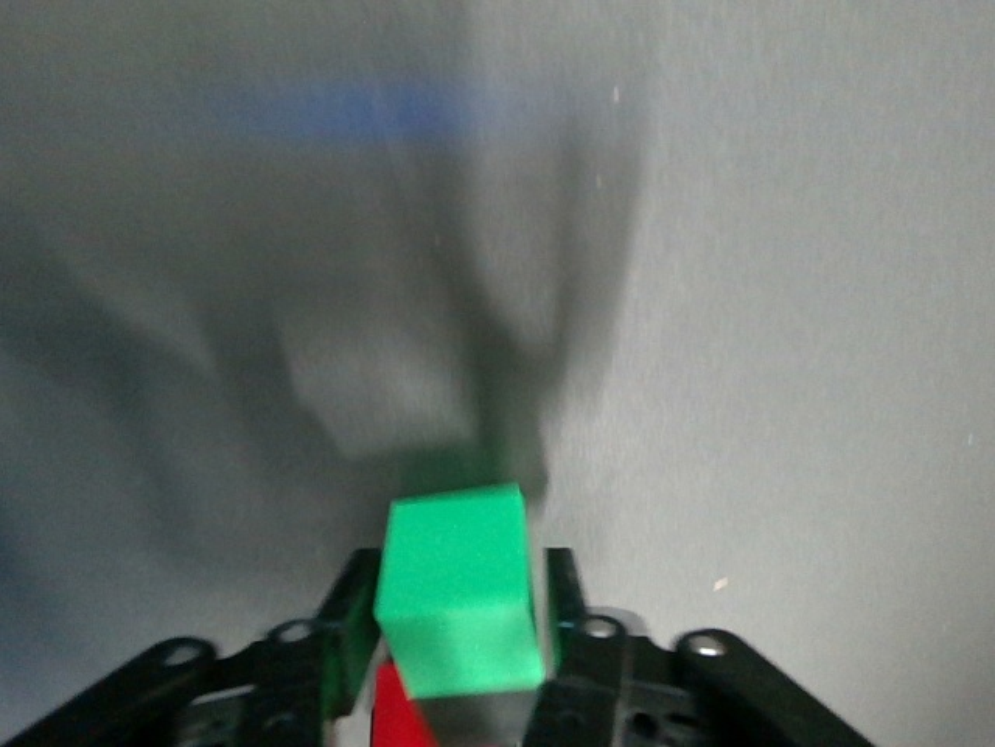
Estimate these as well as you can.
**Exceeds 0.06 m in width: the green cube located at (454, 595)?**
no

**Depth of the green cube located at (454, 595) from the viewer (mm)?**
129 mm

